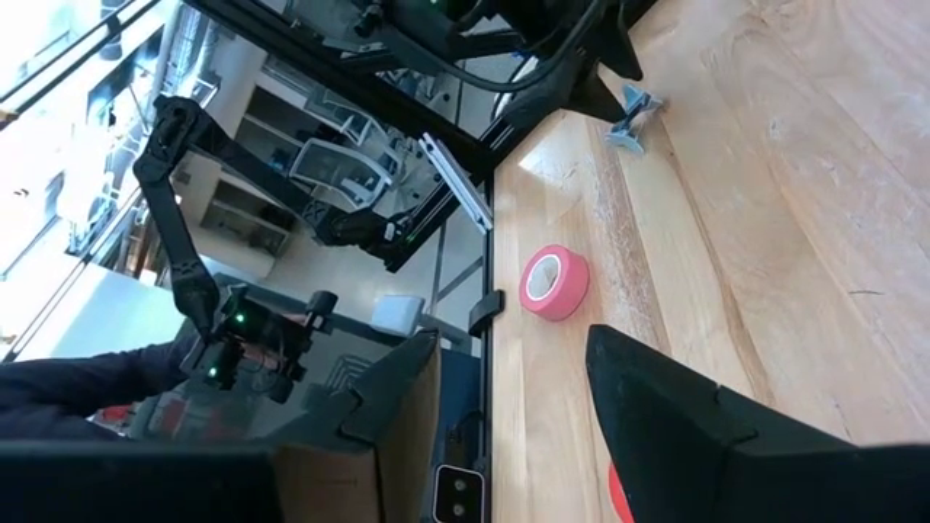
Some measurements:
Depth-wise, along the approach, the pink roll lies in front of the fingers by twenty-six centimetres.
The sideways correction needed to align the end effector with the pink roll is six centimetres to the right.
